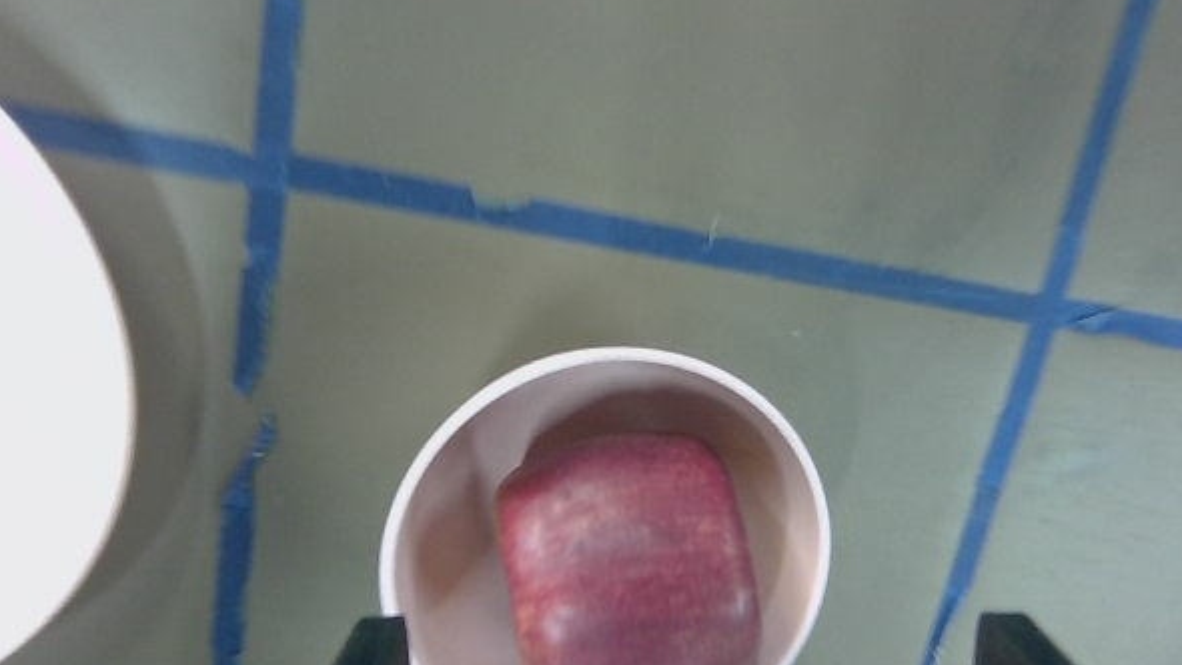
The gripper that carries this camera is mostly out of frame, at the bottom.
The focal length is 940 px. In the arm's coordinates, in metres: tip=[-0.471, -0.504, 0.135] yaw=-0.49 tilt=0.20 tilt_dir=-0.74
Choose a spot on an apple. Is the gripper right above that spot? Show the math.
Apple: pixel (620, 525)
Spot straight below the gripper: (613, 492)
Error right in the picture ~ 0.001 m
Error up in the picture ~ -0.008 m
Picture right, in the arm's axes = (cos(yaw), sin(yaw)) = (cos(-0.49), sin(-0.49)) = (0.882, -0.471)
Picture up, in the arm's axes = (-sin(yaw), cos(yaw)) = (0.471, 0.882)
Move = error right * picture right + error up * picture up = 0.001 * (0.882, -0.471) + (-0.008) * (0.471, 0.882) = (-0.003, -0.008) m
New position = tip + move = (-0.471, -0.504) + (-0.003, -0.008) = (-0.474, -0.512) m
Distance to move = sqrt((-0.003)**2 + (-0.008)**2) = 0.009 m
Lined up (within 0.02 m)? 0.009 < 0.02, so yes
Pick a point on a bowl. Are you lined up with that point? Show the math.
Bowl: pixel (441, 577)
Spot straight below the gripper: (613, 492)
Error right in the picture ~ -0.044 m
Error up in the picture ~ -0.032 m
Picture right, in the arm's axes = (cos(yaw), sin(yaw)) = (cos(-0.49), sin(-0.49)) = (0.882, -0.471)
Picture up, in the arm's axes = (-sin(yaw), cos(yaw)) = (0.471, 0.882)
Move = error right * picture right + error up * picture up = -0.044 * (0.882, -0.471) + (-0.032) * (0.471, 0.882) = (-0.054, -0.007) m
New position = tip + move = (-0.471, -0.504) + (-0.054, -0.007) = (-0.525, -0.511) m
Distance to move = sqrt((-0.054)**2 + (-0.007)**2) = 0.054 m
Lined up (within 0.02 m)? 0.054 >= 0.02, so no
